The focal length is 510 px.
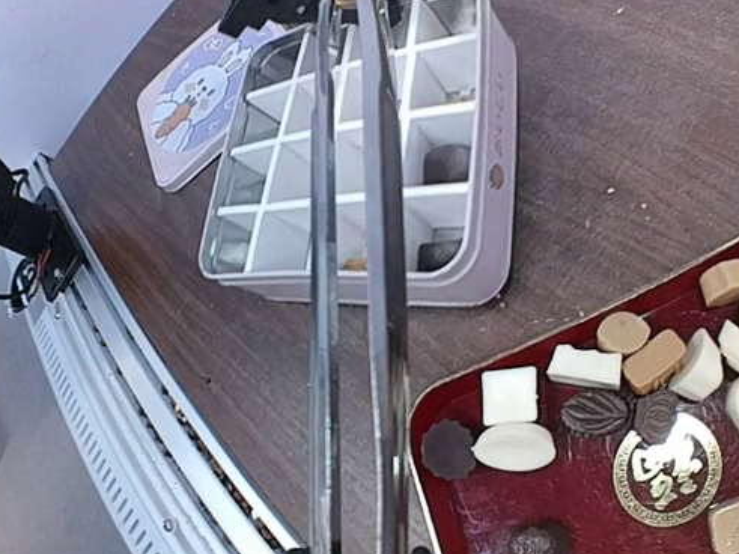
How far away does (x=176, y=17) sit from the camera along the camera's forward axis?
1.944 ft

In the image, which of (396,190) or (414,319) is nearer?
(396,190)

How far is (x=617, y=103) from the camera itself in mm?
284

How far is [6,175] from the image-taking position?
452 millimetres

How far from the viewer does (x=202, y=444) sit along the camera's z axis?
0.34 metres

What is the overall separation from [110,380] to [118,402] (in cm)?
2.7

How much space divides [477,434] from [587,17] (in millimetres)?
294

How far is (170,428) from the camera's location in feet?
1.16

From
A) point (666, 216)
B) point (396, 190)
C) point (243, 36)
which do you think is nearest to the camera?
point (396, 190)

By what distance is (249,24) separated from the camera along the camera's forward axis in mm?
261

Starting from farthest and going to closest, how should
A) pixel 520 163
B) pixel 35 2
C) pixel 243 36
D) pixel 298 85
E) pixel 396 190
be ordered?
pixel 35 2
pixel 243 36
pixel 298 85
pixel 520 163
pixel 396 190

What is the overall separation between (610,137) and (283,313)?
239mm

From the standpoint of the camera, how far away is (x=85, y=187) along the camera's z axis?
539 mm

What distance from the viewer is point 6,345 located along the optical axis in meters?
0.51

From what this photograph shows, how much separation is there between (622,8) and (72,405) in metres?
0.57

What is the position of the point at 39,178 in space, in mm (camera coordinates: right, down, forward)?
(-473, -146, 622)

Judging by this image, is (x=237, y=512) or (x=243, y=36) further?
(x=243, y=36)

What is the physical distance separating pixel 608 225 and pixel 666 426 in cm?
11.5

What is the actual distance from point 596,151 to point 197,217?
31.4cm

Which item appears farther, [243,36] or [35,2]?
[35,2]

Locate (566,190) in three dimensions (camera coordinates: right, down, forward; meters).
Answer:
(0.115, -0.051, 0.281)

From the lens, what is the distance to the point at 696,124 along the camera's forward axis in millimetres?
256

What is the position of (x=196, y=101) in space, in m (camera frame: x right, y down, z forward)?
(-0.172, -0.177, 0.472)
